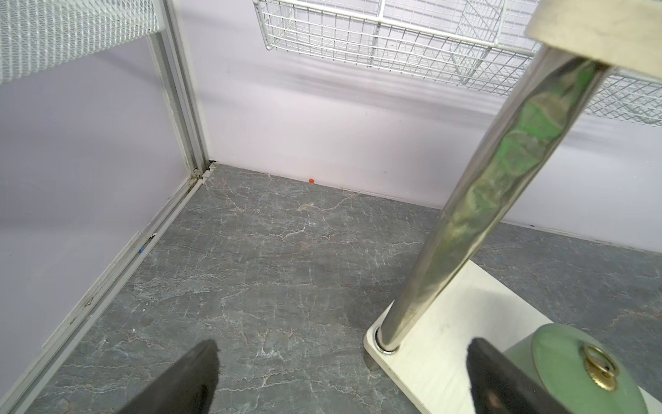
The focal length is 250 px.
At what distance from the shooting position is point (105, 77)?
0.349 metres

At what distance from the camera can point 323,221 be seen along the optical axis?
1.541ft

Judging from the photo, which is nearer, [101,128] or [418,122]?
[101,128]

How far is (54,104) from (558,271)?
0.787m

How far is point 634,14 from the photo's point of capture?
7.2cm

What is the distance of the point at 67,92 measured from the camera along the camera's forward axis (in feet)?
1.011

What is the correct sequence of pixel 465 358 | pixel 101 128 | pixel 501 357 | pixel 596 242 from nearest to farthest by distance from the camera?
pixel 501 357, pixel 465 358, pixel 101 128, pixel 596 242

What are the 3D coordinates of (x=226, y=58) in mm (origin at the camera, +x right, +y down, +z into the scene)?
(-175, -235, 435)

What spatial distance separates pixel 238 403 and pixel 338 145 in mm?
406

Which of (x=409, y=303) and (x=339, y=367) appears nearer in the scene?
(x=409, y=303)

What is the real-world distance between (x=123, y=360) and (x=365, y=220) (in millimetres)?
384

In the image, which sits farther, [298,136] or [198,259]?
[298,136]

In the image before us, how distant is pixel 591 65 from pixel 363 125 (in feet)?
1.315

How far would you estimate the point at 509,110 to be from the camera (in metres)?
0.112

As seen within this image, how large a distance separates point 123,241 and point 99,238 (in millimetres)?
42

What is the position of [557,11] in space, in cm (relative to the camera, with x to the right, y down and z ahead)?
(7.5, -6.1, 8.2)

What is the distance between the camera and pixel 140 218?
1.453 feet

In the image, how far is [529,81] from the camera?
4.03 inches

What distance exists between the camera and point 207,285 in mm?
362

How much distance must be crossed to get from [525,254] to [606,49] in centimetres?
50.9

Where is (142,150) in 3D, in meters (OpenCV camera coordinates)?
(-0.308, -0.086, 0.424)

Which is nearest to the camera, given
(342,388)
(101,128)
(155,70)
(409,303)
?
(409,303)

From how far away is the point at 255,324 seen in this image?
0.333 meters
